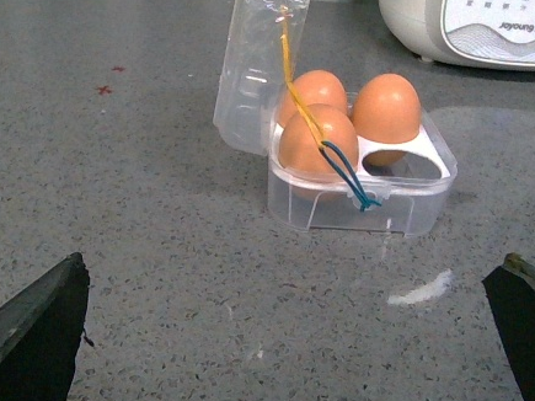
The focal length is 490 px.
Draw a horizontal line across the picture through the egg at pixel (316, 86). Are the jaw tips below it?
yes

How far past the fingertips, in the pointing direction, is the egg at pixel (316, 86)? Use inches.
7.6

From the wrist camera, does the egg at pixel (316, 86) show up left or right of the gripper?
right

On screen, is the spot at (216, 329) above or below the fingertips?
below

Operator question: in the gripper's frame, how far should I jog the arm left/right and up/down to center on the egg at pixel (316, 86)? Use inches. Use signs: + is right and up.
1.3, -1.2

